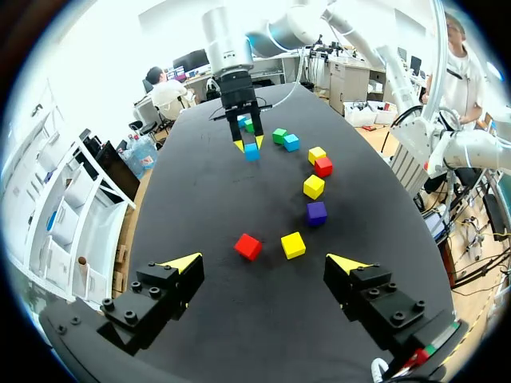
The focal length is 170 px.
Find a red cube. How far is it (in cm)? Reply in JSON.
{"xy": [247, 246], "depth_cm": 25.5}
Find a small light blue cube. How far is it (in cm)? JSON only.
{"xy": [291, 141], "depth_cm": 39.9}
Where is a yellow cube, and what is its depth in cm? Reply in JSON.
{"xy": [293, 245], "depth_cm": 24.6}
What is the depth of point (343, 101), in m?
1.714
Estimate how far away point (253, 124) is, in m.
0.363
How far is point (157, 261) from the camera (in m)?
0.283
